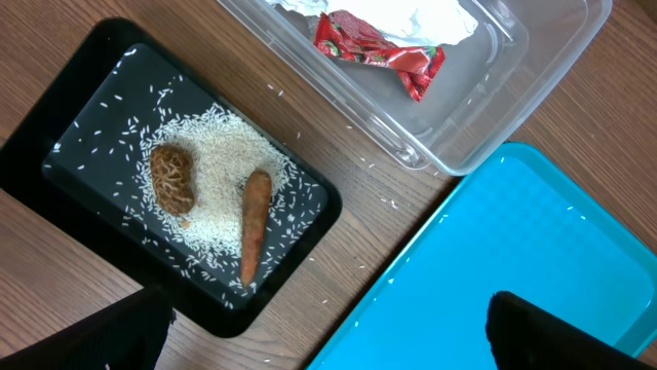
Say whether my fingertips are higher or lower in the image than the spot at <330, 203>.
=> Lower.
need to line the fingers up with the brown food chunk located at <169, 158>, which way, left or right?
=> Left.
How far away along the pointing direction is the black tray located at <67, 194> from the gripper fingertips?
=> About 21.9 centimeters.
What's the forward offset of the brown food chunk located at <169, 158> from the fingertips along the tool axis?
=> About 21.7 centimeters.
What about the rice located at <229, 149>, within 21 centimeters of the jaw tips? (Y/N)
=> N.
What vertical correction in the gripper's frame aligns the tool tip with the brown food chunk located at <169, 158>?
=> 4.1 centimeters down.
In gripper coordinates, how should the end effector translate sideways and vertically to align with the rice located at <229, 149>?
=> 10.1 centimeters to the left / 4.2 centimeters down.
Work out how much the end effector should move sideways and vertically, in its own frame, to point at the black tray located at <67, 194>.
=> 26.1 centimeters to the left / 8.0 centimeters down.
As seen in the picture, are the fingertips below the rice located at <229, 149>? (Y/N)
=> Y.
